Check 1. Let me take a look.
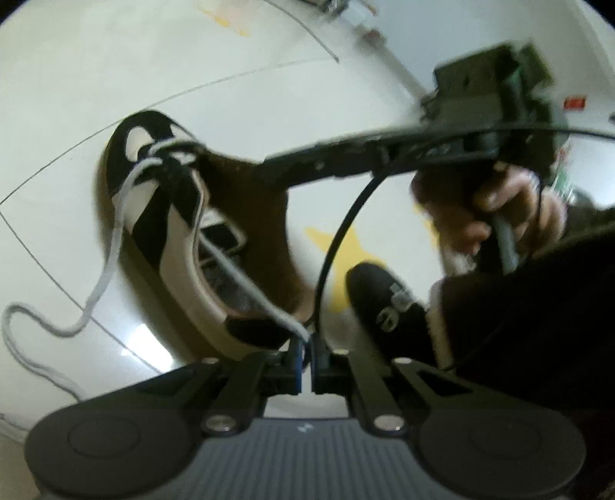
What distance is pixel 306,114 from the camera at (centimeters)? 41.1 cm
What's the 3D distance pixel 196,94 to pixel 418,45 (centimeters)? 353.0 cm
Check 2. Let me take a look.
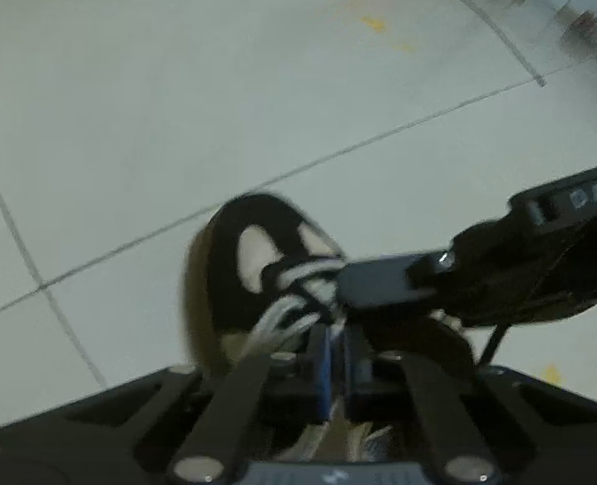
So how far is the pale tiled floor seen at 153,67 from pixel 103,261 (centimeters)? 20.5 cm
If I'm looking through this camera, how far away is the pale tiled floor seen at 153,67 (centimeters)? 38.2 cm
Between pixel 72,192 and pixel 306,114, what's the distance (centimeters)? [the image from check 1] 36.8 cm
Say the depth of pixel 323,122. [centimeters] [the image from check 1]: 44.2 cm
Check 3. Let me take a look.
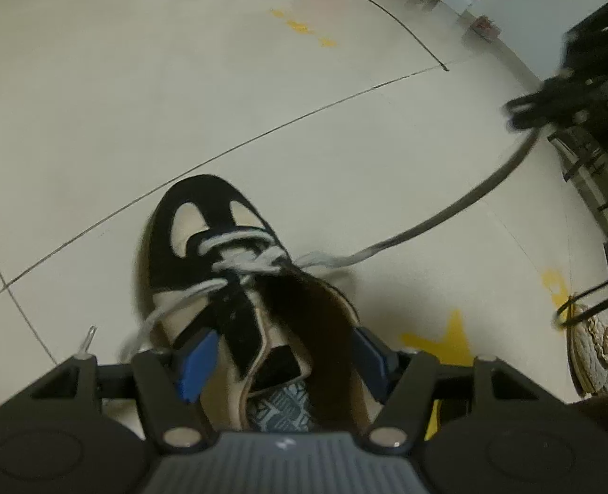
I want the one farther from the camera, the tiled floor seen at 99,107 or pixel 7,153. The tiled floor seen at 99,107
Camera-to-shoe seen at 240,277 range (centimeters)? 19.6 cm
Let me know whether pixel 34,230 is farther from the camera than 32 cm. No
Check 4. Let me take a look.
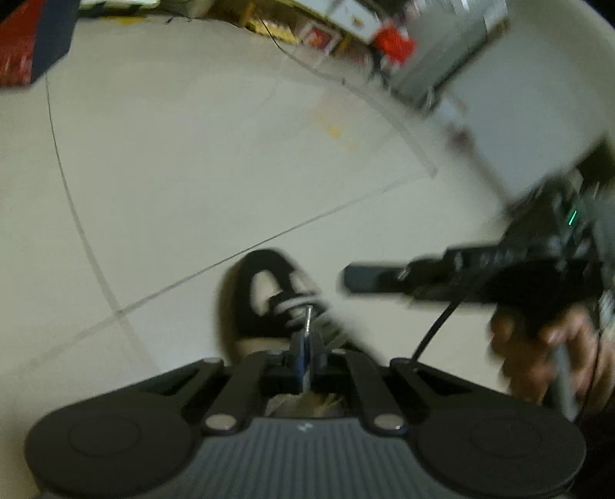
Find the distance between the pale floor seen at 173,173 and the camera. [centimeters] 32.1 cm
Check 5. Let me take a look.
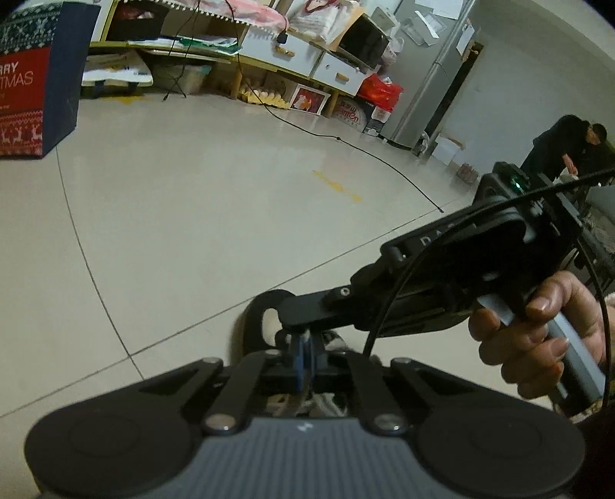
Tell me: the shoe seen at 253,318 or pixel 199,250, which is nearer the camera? The shoe seen at 253,318
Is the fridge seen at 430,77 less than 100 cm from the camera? No
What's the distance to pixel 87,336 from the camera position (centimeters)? 20.5 cm
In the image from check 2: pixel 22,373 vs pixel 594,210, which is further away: Pixel 22,373
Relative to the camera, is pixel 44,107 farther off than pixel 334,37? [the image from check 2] No
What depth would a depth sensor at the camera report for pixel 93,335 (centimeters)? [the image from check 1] 12.8 cm
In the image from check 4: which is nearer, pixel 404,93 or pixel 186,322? Pixel 186,322
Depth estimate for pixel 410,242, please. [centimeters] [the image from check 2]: 40.3 cm
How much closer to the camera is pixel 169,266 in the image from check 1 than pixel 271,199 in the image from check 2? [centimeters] 15.4 cm
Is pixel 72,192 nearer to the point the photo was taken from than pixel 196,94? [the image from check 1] Yes
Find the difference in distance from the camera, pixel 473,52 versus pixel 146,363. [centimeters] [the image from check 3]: 147.5 cm
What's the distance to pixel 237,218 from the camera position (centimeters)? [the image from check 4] 34.4 cm
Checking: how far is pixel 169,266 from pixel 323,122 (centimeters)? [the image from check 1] 40.1 cm
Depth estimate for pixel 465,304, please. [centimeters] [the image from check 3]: 39.8 cm
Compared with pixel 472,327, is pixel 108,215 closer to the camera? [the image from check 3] Yes
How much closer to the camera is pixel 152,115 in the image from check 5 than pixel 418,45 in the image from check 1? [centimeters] 175.0 cm
